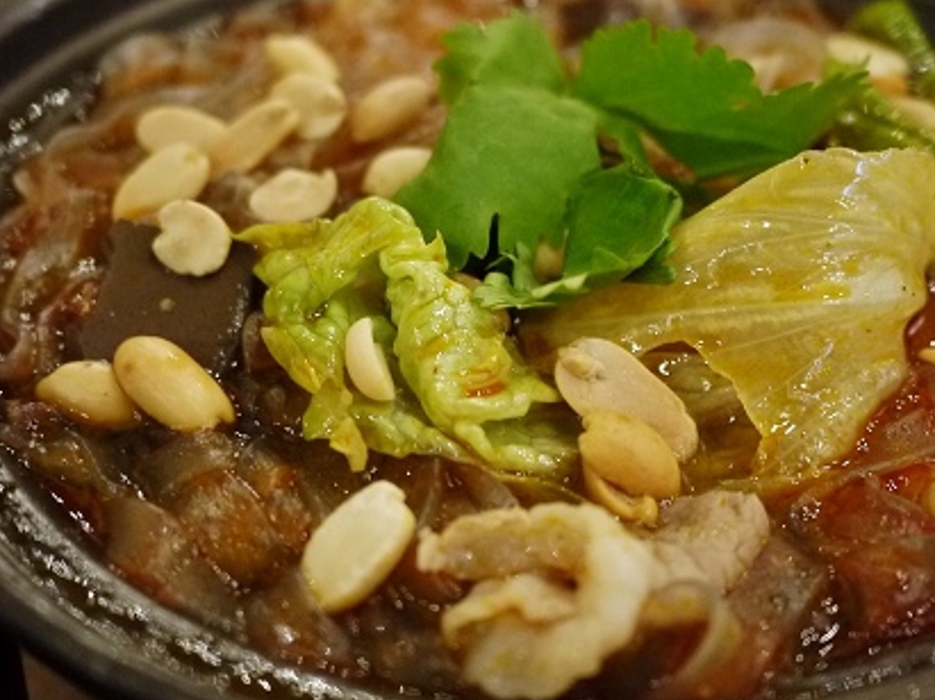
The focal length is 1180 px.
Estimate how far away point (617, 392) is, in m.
0.128
